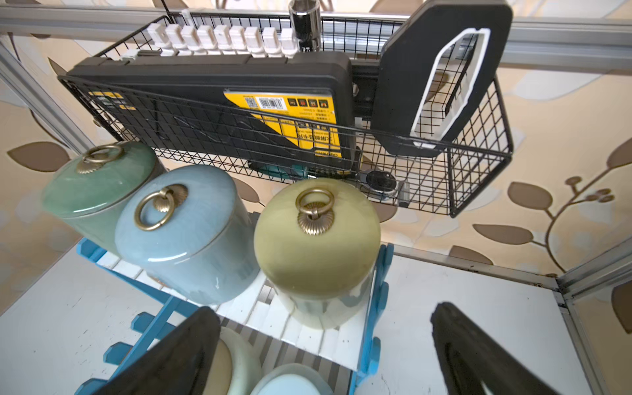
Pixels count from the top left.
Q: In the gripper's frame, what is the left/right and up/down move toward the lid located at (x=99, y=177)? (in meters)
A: 0.173 m left and 0.022 m up
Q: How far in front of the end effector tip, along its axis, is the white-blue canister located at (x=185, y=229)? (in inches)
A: 2.0 in
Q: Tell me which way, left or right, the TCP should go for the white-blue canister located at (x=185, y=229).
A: left
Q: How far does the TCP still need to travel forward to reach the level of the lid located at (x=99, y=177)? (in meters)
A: 0.094 m
